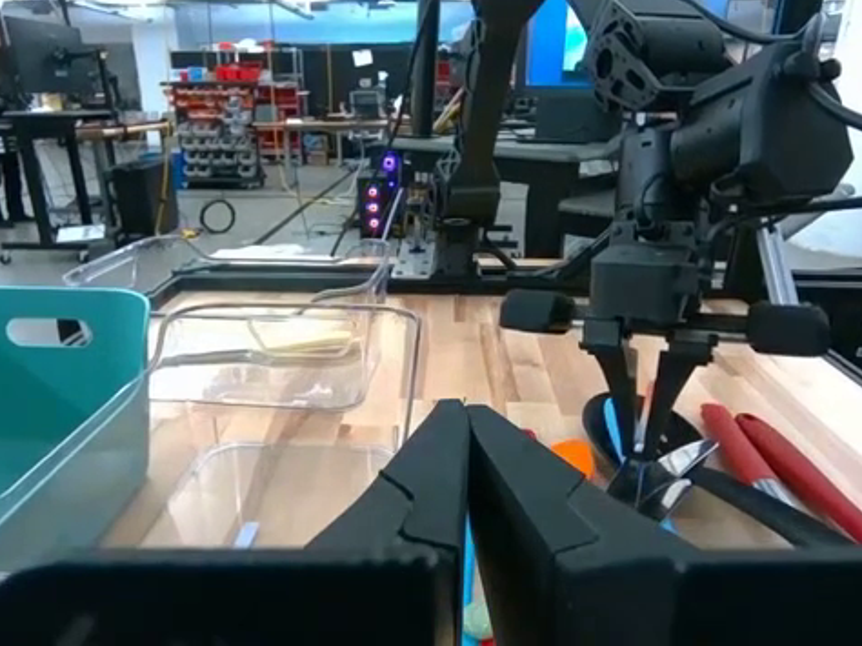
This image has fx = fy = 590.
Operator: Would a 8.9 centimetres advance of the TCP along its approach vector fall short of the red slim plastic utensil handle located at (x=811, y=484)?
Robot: yes
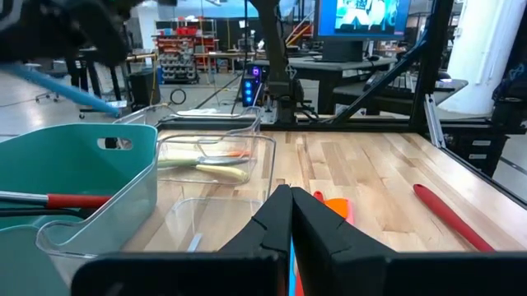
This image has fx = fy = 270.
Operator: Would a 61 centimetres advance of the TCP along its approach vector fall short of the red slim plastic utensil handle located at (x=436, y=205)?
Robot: no
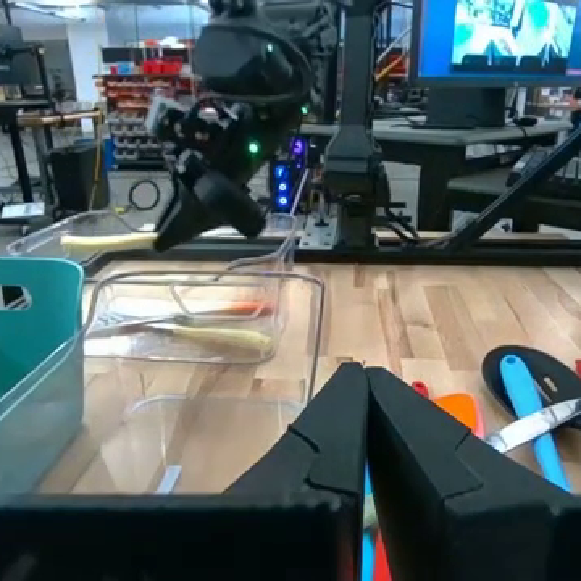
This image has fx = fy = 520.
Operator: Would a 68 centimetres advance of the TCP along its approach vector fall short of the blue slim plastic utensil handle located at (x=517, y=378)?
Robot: no
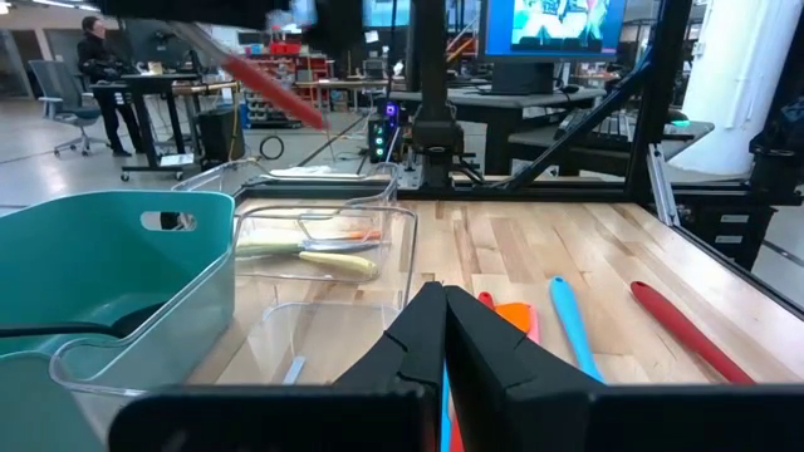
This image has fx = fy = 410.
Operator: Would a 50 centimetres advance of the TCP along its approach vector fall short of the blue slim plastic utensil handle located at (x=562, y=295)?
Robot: no
